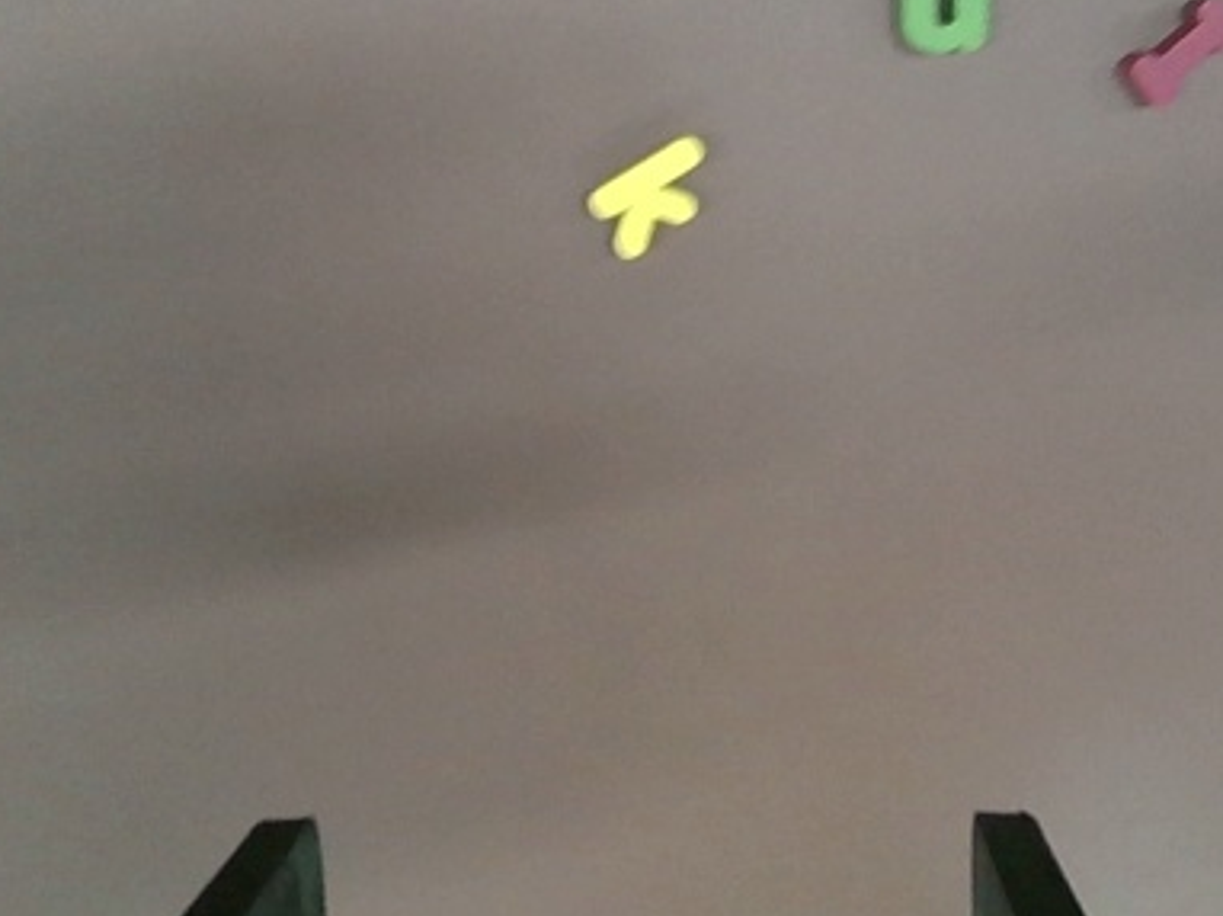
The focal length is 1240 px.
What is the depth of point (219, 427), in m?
0.358
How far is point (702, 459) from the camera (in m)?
0.382
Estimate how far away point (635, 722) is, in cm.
41.4
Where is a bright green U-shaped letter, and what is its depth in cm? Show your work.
Location: (939, 8)
Opposite edges: (898, 6), (990, 6)
Apparent size = 990 - 898 = 92 px
Actual size ≈ 2.5 cm
Distance from the camera = focal length · actual size / apparent size = 1240 · 2.5 / 92 = 33.7 cm
